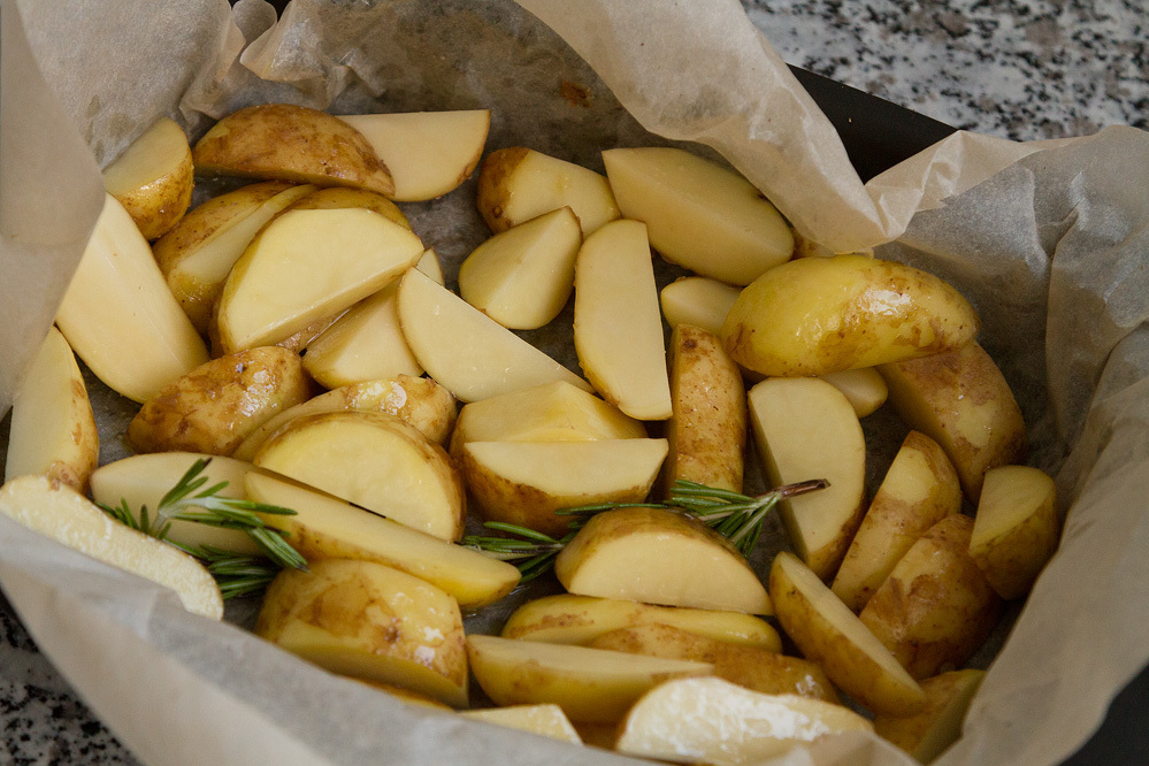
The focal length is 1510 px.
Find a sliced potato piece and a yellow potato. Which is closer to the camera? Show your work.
Sliced potato piece: pixel (568, 676), depth ≈ 34.4 cm
Yellow potato: pixel (844, 318), depth ≈ 40.5 cm
Depths: 34.4 < 40.5
Answer: sliced potato piece
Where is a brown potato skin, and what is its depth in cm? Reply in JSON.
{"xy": [220, 401], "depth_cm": 39.7}
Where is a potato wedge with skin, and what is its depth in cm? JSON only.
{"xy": [630, 614], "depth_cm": 36.9}
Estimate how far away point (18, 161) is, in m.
0.360
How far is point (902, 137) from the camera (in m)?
0.436
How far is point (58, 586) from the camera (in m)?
0.306
